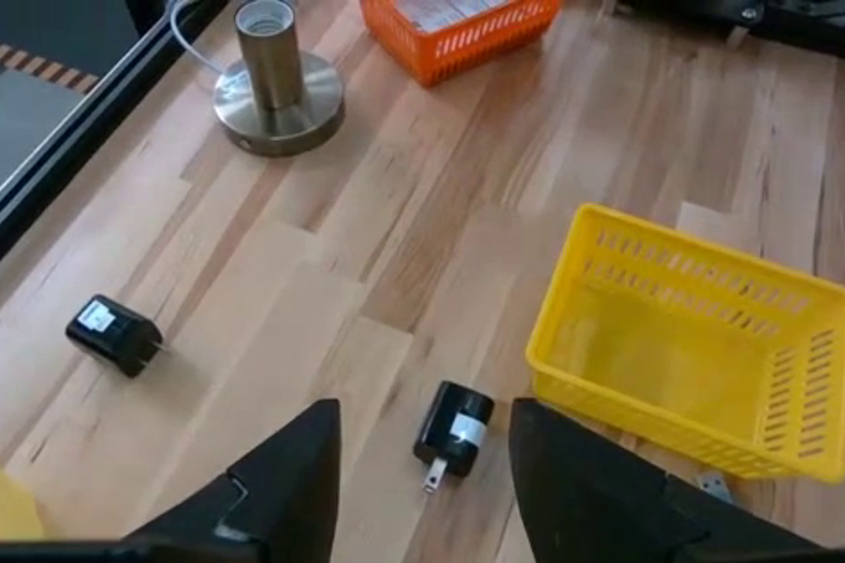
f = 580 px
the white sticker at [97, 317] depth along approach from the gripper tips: 22.1 centimeters
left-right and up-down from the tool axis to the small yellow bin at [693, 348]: 18.3 centimeters right / 8.0 centimeters down
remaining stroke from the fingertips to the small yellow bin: 24.1 centimeters
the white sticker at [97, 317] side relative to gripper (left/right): left
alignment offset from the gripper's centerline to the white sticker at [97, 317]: 17.6 centimeters left / 5.3 centimeters down
